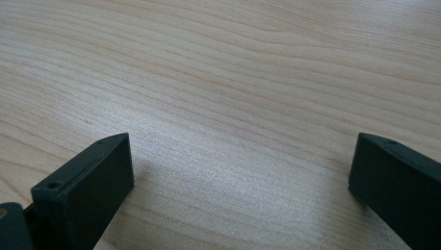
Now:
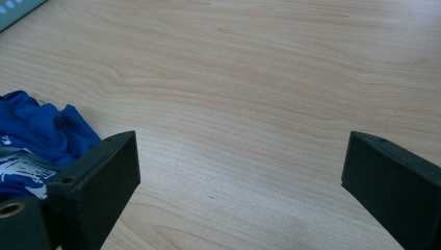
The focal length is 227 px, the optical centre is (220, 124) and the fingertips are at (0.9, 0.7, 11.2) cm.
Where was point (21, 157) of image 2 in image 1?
out of view
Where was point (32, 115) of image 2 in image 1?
out of view
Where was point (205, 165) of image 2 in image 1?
[89, 79]
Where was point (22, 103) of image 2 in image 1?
out of view
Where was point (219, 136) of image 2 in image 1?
[119, 45]
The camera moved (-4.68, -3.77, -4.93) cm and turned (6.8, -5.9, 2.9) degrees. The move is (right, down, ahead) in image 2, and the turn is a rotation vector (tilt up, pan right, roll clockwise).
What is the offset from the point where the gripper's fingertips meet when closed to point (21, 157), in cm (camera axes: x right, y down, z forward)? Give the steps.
Same point in image 1: out of view, so can't triangulate
Depth by eye: about 15.2 cm
Right of the camera: about -13.5 cm
Down from the camera: about 2.2 cm
Offset = (right, down, depth) - fingertips = (-13.5, 2.2, 15.2) - (0.9, 0.7, 11.2) = (-14.4, 1.5, 4.0) cm
Would closing now pinch that exact spot? no
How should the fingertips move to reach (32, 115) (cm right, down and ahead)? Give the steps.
Same point in image 1: out of view, so can't triangulate
Depth by eye: about 17.8 cm
Right of the camera: about -14.9 cm
Down from the camera: about -0.8 cm
Offset = (right, down, depth) - fingertips = (-14.9, -0.8, 17.8) - (0.9, 0.7, 11.2) = (-15.8, -1.5, 6.6) cm
Would closing now pinch that exact spot? no
